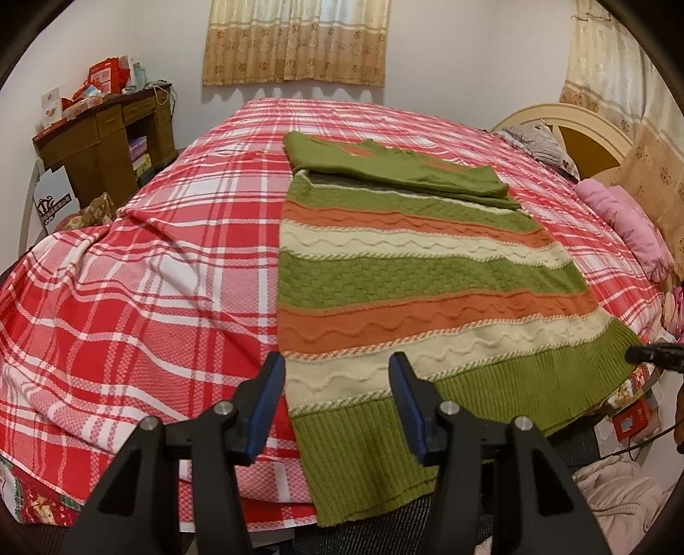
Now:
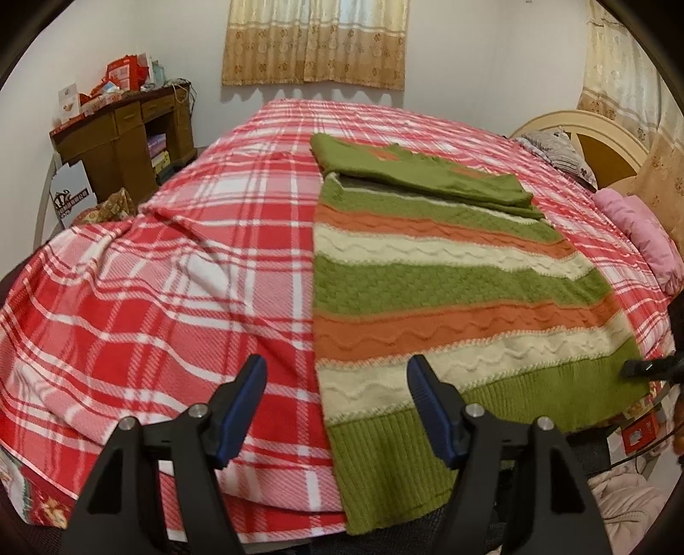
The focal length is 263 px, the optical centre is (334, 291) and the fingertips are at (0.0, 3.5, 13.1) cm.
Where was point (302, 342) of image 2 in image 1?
[267, 336]
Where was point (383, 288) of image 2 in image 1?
[348, 281]
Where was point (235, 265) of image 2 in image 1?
[204, 264]
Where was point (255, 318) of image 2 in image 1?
[222, 314]
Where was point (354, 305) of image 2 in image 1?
[318, 298]
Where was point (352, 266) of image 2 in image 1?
[318, 261]
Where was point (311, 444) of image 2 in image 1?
[279, 436]
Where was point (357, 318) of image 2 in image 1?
[321, 311]
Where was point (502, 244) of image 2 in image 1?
[475, 235]
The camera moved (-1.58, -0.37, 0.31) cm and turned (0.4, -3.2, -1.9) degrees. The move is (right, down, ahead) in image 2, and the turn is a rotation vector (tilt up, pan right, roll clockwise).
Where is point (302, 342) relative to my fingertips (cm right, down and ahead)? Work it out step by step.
Match in image 1: (267, 336)
Lens distortion: small
Corrected for the turn = (267, 336) rotated by (-0.4, 3.2, 1.9) degrees = (281, 335)
Shift in x = 281 - 302 = -21 px
Pixels from centre = 281 - 334 = -53 px
Depth = (focal length * move right - pixels from centre * move ahead) / shift = (263 * (-1.58) - (-53) * 0.31) / (-21) = (-415.54 - (-16.43)) / (-21) = -399.11 / (-21) = 19.0 cm
Right of the camera = (x - centre x) * depth / focal length = (302 - 334) * 19.0 / 263 = -2.3 cm
Down from the camera = (y - centre y) * depth / focal length = (342 - 291) * 19.0 / 263 = 3.7 cm
From the fingertips = (right, down, depth) - fingertips = (-2.3, 3.7, 19.0) - (0.0, 3.5, 13.1) = (-2.3, 0.2, 5.9) cm
Between the fingers? no
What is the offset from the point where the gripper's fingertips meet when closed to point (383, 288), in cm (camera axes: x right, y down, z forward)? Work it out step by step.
Match in image 1: (348, 281)
Lens distortion: small
Corrected for the turn = (348, 281) rotated by (-0.4, 3.2, 1.9) degrees = (363, 284)
Shift in x = 363 - 383 = -20 px
Pixels from centre = 363 - 334 = 29 px
Depth = (focal length * move right - pixels from centre * move ahead) / shift = (263 * (-1.58) - 29 * 0.31) / (-20) = (-415.54 - 8.99) / (-20) = -424.53 / (-20) = 21.2 cm
Right of the camera = (x - centre x) * depth / focal length = (383 - 334) * 21.2 / 263 = 3.9 cm
Down from the camera = (y - centre y) * depth / focal length = (288 - 291) * 21.2 / 263 = -0.2 cm
From the fingertips = (right, down, depth) - fingertips = (3.9, -0.2, 21.2) - (0.0, 3.5, 13.1) = (3.9, -3.7, 8.1) cm
Between the fingers? no
